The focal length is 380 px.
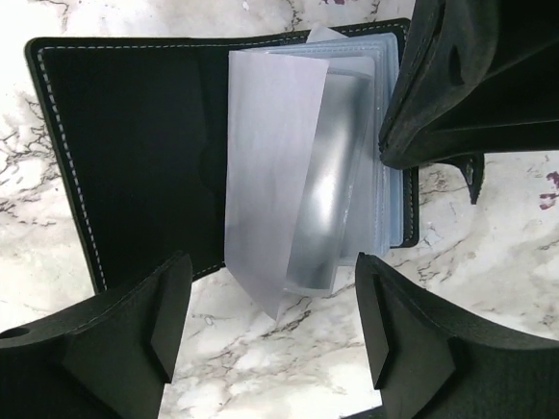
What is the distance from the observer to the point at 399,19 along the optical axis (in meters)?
0.161

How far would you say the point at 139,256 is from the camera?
0.145m

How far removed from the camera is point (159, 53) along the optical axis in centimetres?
13.6

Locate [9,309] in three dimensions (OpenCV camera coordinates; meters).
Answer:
(-0.148, 0.055, 0.207)

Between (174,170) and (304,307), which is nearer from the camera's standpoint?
(174,170)

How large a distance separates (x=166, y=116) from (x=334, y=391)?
17.1cm

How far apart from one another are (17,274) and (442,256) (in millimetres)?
223

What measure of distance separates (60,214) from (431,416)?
19.0 centimetres

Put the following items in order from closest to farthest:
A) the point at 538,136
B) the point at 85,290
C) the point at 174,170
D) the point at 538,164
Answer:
the point at 538,136, the point at 174,170, the point at 538,164, the point at 85,290

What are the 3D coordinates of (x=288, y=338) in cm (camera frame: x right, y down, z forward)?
(0.5, 7.1, 20.4)

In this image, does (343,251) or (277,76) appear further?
(343,251)

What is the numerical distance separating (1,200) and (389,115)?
0.191 m

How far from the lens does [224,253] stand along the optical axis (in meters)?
0.184

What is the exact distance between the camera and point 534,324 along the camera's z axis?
0.196m

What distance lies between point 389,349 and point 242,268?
0.079 metres

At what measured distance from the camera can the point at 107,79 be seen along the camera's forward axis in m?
0.123

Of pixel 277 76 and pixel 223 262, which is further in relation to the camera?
pixel 223 262

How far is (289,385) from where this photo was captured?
0.211 metres

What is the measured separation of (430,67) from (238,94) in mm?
84

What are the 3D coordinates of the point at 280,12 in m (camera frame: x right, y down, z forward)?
(0.000, -0.087, 0.166)

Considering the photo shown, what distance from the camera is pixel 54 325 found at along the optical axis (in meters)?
0.079

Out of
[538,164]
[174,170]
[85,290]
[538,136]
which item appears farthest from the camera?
[85,290]

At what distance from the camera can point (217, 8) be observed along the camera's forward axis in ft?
0.549
